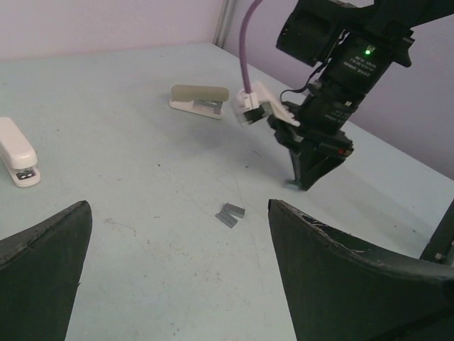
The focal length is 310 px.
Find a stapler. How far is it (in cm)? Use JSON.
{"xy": [197, 99], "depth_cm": 56.7}
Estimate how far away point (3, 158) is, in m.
0.360
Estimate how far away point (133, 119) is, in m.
0.516
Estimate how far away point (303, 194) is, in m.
0.460
